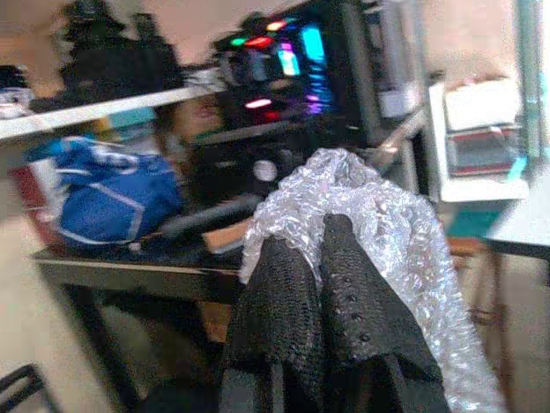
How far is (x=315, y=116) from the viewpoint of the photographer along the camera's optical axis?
96.2 centimetres

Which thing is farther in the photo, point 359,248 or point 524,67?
point 524,67

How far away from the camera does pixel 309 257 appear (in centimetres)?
8.3

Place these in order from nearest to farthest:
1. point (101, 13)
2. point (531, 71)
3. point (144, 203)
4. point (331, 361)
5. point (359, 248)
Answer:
point (331, 361)
point (359, 248)
point (144, 203)
point (101, 13)
point (531, 71)

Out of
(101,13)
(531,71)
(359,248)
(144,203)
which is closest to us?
(359,248)

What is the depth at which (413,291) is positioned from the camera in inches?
4.27

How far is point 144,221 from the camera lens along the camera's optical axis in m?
0.729

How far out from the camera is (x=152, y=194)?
75.1 centimetres

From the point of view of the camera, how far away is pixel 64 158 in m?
0.755

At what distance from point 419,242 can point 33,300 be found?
1011mm

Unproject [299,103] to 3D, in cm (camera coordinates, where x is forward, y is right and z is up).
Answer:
(104.8, 7.2, 30.2)

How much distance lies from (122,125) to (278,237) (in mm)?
895

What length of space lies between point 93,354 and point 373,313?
43.63 inches

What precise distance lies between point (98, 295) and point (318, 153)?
939 mm

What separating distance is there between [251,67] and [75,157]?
55.8 centimetres

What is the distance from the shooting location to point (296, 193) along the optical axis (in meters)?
0.111

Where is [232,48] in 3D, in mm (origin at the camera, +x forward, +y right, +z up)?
(1006, -120, 445)

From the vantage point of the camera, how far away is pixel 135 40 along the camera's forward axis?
1016mm

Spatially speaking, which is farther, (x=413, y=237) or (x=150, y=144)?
(x=150, y=144)

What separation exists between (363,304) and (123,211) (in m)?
0.723

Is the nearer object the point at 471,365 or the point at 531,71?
the point at 471,365

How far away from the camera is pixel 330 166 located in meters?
0.128

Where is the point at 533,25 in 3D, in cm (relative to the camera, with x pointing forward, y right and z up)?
(137.8, 101.3, 70.9)
